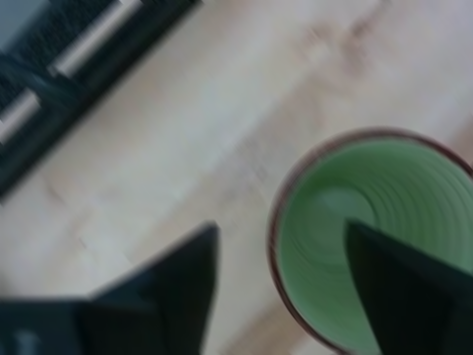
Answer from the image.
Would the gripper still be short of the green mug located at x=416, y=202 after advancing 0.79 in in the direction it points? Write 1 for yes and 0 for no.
1

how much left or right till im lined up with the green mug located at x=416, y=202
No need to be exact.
Right: 3 in.

